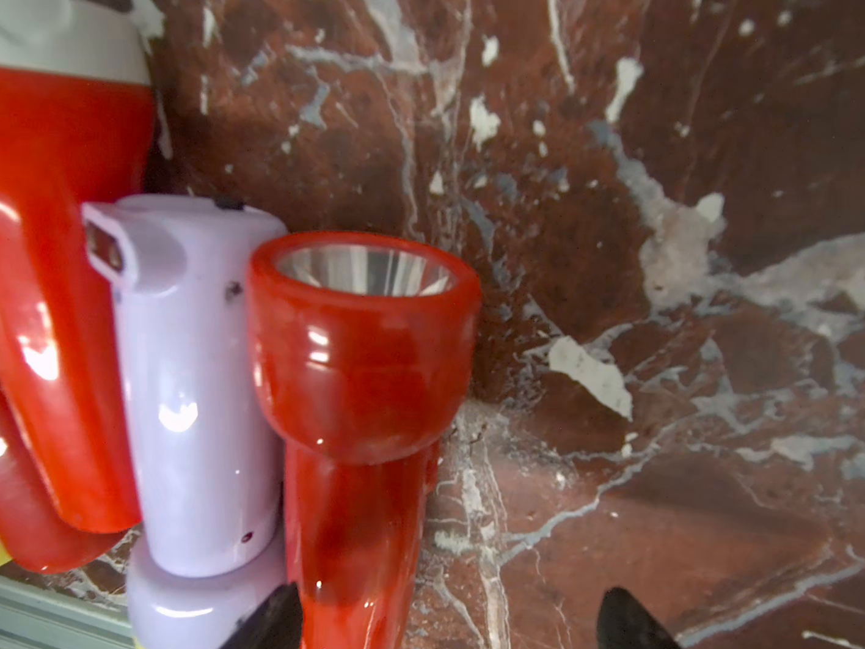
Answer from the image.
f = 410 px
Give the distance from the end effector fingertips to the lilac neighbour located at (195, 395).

Approx. 7 centimetres

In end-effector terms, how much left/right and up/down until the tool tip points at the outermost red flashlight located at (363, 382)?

Left 1 centimetre and up 5 centimetres

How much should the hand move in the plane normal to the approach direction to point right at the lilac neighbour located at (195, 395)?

Left 6 centimetres, then up 4 centimetres

